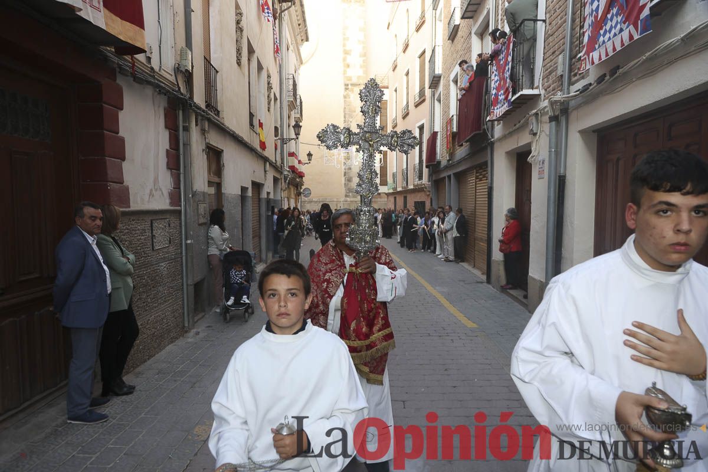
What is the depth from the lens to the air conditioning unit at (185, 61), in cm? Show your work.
Edge pixels: (185, 47), (185, 71)
Real size across the line of sight ≈ 35.9 cm
Size in the image = 71 − 47 = 24 px
Focal length ≈ 460 px
Depth = focal length × real size / size in the image = 460 × 35.9 / 24 = 688.1 cm
